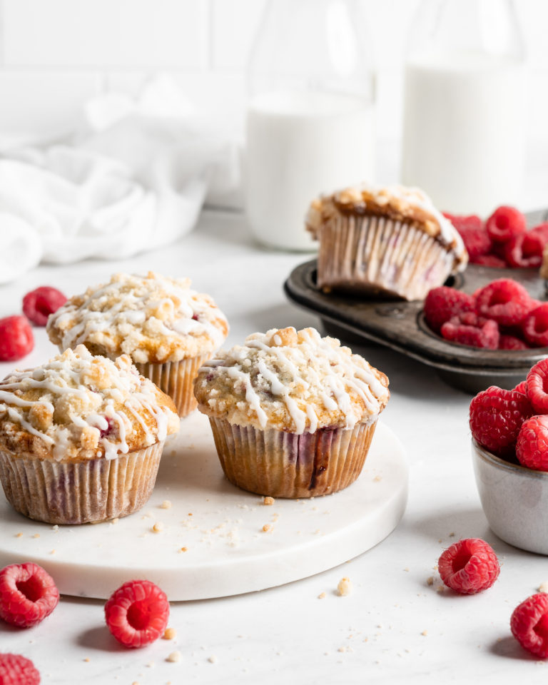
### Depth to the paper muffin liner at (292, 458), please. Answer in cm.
About 60.4 cm

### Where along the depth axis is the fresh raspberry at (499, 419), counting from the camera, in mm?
About 583 mm

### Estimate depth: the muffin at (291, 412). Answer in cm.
About 59.2 cm

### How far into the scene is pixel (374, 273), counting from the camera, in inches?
About 31.2 in

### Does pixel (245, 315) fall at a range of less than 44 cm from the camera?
Nope

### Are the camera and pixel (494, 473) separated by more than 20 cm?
Yep

